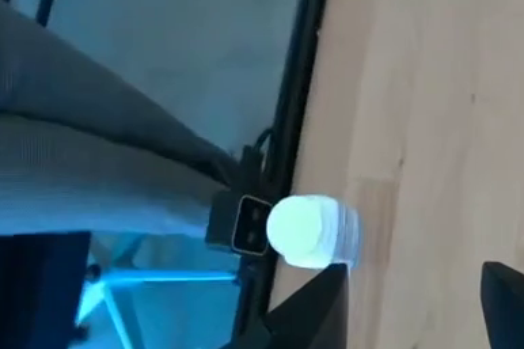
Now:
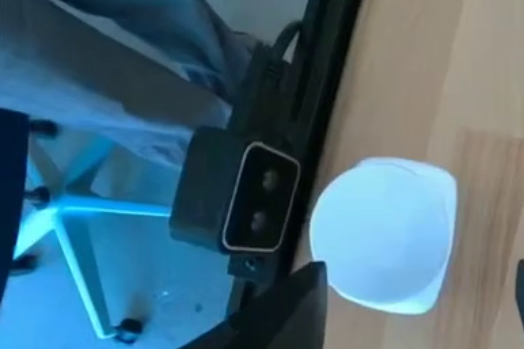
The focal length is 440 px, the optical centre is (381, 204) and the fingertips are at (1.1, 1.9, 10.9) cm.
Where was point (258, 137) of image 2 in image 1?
[248, 192]
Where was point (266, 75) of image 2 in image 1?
[253, 161]
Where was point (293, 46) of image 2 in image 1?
[268, 143]
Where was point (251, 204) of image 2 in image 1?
[247, 228]
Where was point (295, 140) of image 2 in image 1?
[270, 195]
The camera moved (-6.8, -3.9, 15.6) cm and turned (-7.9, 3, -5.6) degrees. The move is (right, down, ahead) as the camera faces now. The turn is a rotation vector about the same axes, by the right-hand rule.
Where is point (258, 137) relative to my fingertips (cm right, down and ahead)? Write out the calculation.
Match in image 1: (248, 192)
Lens distortion: small
With the camera's turn undone = (248, 192) rotated by (7.9, -3, 5.6) degrees = (225, 115)
Parallax in x = 225 - 258 = -33 px
Pixels from centre = 225 - 381 = -156 px
Depth = (focal length * move right - pixels from centre * move ahead) / parallax = (440 * (-6.8) - (-156) * 15.6) / (-33) = (-2992 - (-2433.6)) / (-33) = -558.4 / (-33) = 16.9 cm
Right of the camera = (x - centre x) * depth / focal length = (258 - 381) * 16.9 / 440 = -4.7 cm
Down from the camera = (y - centre y) * depth / focal length = (137 - 204) * 16.9 / 440 = -2.6 cm
From the fingertips = (right, down, depth) - fingertips = (-4.7, -2.6, 16.9) - (1.1, 1.9, 10.9) = (-5.8, -4.5, 6.0) cm
Is that point where the fingertips would close? no
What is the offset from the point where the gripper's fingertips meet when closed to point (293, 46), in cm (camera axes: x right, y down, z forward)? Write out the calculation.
Match in image 1: (268, 143)
Lens distortion: small
With the camera's turn undone = (268, 143) rotated by (7.9, -3, 5.6) degrees = (249, 66)
Parallax in x = 249 - 293 = -44 px
Pixels from centre = 249 - 381 = -132 px
Depth = (focal length * move right - pixels from centre * move ahead) / parallax = (440 * (-6.8) - (-132) * 15.6) / (-44) = (-2992 - (-2059.2)) / (-44) = -932.8 / (-44) = 21.2 cm
Right of the camera = (x - centre x) * depth / focal length = (293 - 381) * 21.2 / 440 = -4.2 cm
Down from the camera = (y - centre y) * depth / focal length = (46 - 204) * 21.2 / 440 = -7.6 cm
From the fingertips = (right, down, depth) - fingertips = (-4.2, -7.6, 21.2) - (1.1, 1.9, 10.9) = (-5.3, -9.5, 10.3) cm
Is that point where the fingertips would close? no
